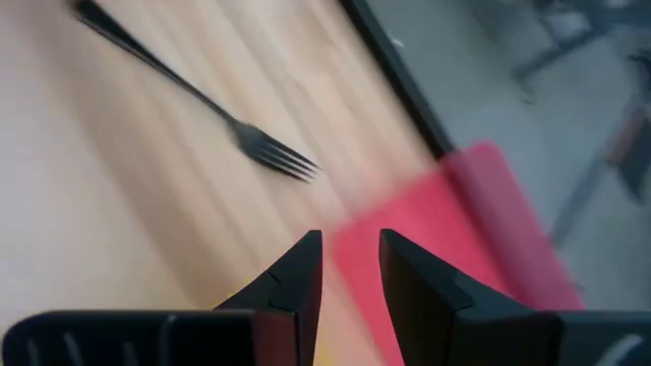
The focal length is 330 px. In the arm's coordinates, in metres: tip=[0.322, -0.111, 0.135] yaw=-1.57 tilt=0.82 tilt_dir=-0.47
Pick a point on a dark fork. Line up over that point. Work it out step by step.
Dark fork: pixel (258, 145)
Going straight down, the gripper lands at: (246, 274)
Offset right in the image: about 0.001 m
Offset up in the image: about 0.099 m
Image right, in the arm's axes = (cos(yaw), sin(yaw)) = (cos(-1.57), sin(-1.57)) = (0.001, -1.000)
Image up, in the arm's axes = (-sin(yaw), cos(yaw)) = (1.000, 0.001)
Move = offset right * image right + offset up * image up = 0.001 * (0.001, -1.000) + 0.099 * (1.000, 0.001) = (0.099, -0.001) m
New position = tip + move = (0.322, -0.111) + (0.099, -0.001) = (0.421, -0.112) m
Distance to move = sqrt(0.099^2 + (-0.001)^2) = 0.099 m
Already lined up (within 0.02 m)? 0.099 >= 0.02, so no
